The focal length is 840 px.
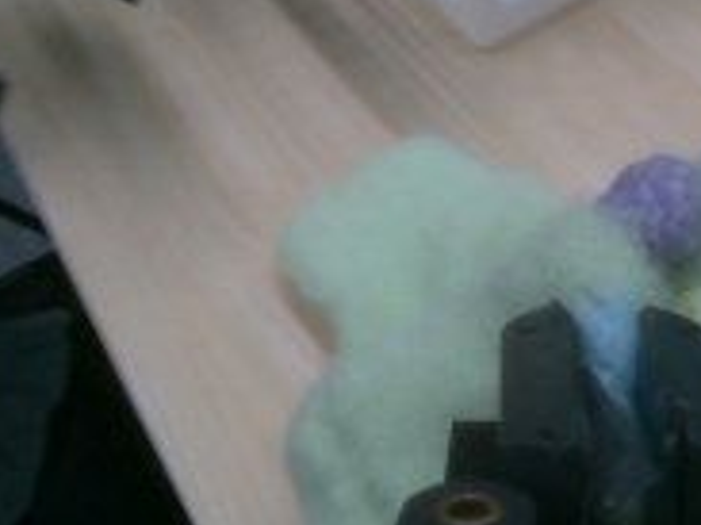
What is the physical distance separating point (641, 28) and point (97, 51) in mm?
196

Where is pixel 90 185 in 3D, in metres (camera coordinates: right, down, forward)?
(-0.082, -0.024, 0.294)

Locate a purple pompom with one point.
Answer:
(656, 208)

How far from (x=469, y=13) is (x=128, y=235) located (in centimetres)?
12.7

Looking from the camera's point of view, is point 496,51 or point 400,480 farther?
point 496,51

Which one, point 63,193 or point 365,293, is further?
point 63,193

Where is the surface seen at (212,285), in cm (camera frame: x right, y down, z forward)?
(-3.8, 0.7, 25.6)

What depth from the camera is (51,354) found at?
35.0 cm

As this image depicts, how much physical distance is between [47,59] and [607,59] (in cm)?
20.4

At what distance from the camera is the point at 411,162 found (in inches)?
9.23

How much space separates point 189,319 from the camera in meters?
0.251

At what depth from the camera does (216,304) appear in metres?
0.252

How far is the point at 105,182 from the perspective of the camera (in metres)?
0.292

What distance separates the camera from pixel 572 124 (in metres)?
0.252

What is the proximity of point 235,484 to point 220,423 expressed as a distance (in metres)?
0.019

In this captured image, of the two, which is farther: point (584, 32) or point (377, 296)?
point (584, 32)

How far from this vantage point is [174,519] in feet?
0.968

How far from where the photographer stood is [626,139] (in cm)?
24.3
